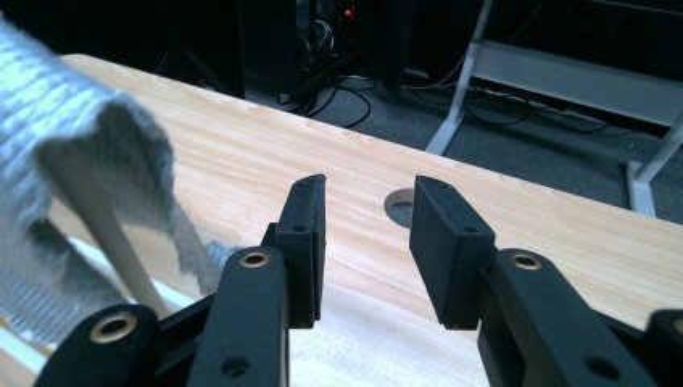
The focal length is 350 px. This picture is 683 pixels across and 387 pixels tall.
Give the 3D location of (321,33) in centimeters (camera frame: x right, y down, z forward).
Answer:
(-9.3, -76.4, 166.7)

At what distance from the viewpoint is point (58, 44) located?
112.6 cm

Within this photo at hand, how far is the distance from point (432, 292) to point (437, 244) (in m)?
0.014

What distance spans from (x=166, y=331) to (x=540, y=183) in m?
1.483

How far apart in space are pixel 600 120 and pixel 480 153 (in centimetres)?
67.0

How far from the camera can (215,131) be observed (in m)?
0.379

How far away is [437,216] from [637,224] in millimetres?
309

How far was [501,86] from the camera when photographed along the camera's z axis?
5.684ft

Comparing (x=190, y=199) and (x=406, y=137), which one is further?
(x=406, y=137)

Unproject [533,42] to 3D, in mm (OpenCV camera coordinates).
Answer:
(838, -653, 1509)

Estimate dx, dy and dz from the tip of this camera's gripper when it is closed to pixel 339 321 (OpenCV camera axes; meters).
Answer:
(-0.010, 0.076, 0.112)

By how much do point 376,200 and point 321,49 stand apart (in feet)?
5.048

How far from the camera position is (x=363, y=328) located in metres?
0.221

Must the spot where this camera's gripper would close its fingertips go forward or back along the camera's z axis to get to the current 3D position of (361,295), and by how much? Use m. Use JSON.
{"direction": "forward", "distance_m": 0.126}

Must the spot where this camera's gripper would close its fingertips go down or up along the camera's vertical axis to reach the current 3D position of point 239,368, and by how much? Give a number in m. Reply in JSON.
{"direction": "down", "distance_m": 0.018}

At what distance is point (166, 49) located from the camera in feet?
4.445

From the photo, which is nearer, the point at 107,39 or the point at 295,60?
the point at 107,39

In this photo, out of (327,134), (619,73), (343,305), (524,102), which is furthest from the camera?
(524,102)

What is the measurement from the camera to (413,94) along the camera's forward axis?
179.7cm

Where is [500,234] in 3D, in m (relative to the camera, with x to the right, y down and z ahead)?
(0.129, 0.034, 0.283)

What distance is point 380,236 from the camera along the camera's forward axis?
27.7cm

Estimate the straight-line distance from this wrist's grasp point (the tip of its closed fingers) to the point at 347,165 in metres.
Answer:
0.232

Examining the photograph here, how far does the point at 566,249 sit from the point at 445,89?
1711 millimetres

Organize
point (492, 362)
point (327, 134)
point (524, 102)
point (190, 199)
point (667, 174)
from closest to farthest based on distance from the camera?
point (492, 362), point (190, 199), point (327, 134), point (667, 174), point (524, 102)

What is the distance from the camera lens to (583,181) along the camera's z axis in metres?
1.333

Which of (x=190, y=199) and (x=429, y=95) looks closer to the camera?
(x=190, y=199)

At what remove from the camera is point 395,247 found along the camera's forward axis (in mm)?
270
